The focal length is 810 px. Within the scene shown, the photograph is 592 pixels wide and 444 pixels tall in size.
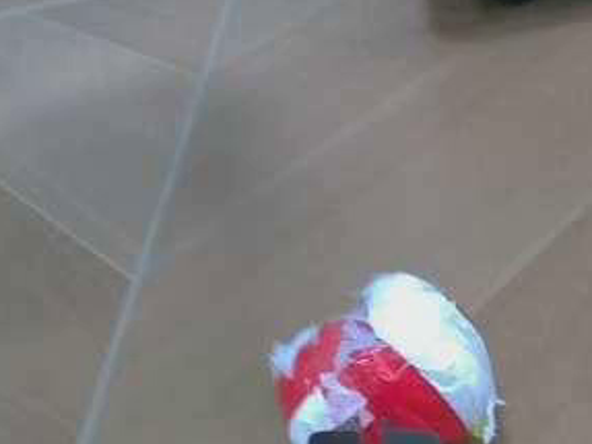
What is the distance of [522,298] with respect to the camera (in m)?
0.307

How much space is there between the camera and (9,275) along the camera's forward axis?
0.402 m

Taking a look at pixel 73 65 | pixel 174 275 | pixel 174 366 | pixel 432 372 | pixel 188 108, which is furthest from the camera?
pixel 73 65

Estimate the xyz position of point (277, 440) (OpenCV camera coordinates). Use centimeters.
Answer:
(-0.6, 7.7, 28.1)

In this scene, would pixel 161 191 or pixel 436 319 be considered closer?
pixel 436 319

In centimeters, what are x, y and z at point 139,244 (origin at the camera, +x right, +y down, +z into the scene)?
(-7.6, 1.1, 39.8)

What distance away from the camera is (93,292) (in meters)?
0.375

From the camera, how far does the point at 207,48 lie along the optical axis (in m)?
0.566

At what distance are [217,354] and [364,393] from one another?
93 mm

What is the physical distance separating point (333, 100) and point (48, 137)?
0.598 ft

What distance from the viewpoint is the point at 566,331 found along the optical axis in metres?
0.289

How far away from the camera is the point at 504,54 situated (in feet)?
1.513

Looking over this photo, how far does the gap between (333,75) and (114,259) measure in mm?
181

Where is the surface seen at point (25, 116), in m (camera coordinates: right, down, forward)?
(-0.179, -0.069, 0.547)

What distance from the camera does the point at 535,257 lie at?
0.324 metres

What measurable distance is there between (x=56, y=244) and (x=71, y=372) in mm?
99

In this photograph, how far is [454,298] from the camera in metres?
0.316

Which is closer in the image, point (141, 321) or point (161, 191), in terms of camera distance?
point (141, 321)

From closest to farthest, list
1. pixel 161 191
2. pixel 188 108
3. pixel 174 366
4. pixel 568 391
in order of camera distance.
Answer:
pixel 568 391 < pixel 174 366 < pixel 161 191 < pixel 188 108

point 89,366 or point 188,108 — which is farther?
point 188,108

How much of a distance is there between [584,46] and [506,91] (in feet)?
0.192

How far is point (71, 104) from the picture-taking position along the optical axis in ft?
1.790

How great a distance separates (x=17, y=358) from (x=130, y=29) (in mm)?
345
